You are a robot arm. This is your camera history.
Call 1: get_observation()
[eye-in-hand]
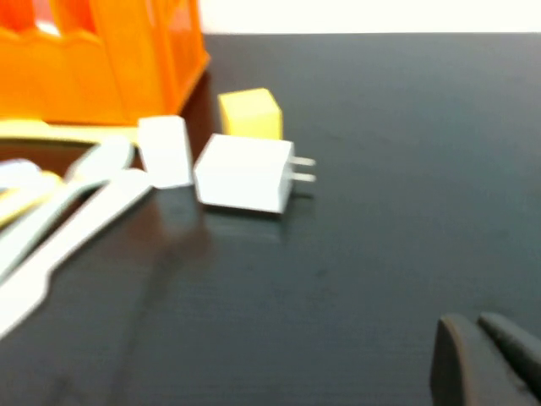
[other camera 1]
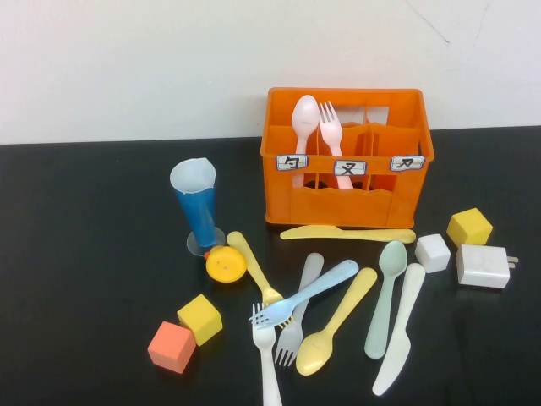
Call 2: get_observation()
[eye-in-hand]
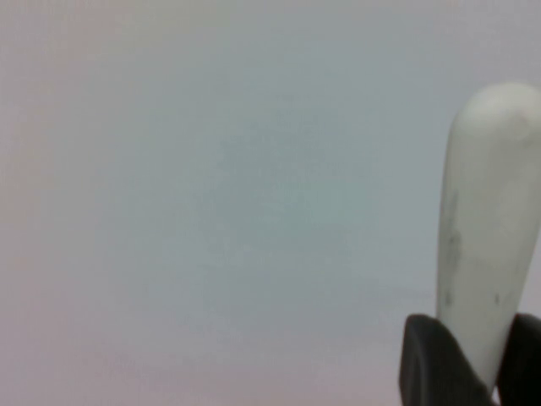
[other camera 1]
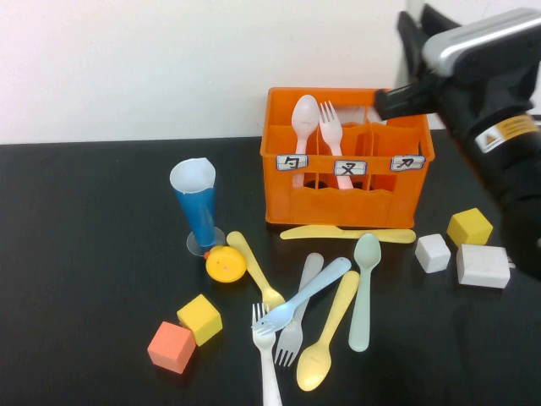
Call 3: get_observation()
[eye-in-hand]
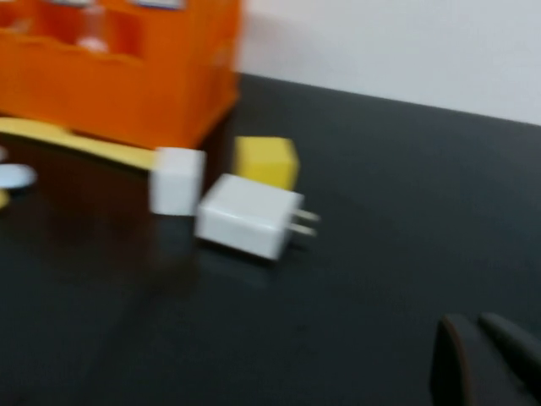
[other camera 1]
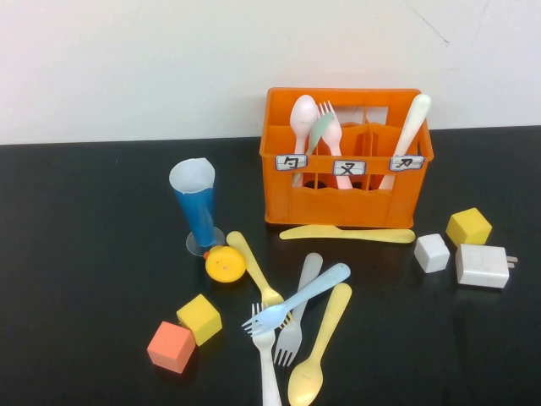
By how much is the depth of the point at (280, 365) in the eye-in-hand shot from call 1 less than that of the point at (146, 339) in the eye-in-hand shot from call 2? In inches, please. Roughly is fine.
4 inches
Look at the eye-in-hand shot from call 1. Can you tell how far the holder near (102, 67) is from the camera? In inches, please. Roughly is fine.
14 inches
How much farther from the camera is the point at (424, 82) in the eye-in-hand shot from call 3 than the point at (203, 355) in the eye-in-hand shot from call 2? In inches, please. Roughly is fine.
9 inches
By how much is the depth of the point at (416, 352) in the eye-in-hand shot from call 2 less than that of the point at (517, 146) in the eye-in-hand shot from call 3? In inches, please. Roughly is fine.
17 inches
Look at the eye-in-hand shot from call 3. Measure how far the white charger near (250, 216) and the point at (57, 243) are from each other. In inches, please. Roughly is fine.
5 inches
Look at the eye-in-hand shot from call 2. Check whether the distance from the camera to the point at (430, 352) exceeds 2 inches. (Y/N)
Y
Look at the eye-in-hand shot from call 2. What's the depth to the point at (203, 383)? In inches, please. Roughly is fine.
13 inches
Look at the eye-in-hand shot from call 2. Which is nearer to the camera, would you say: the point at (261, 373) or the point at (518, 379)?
the point at (518, 379)
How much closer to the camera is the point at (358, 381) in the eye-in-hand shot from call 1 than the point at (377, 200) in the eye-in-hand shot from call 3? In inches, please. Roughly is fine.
6 inches
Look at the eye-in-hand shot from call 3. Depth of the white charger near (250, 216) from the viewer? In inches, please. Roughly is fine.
12 inches
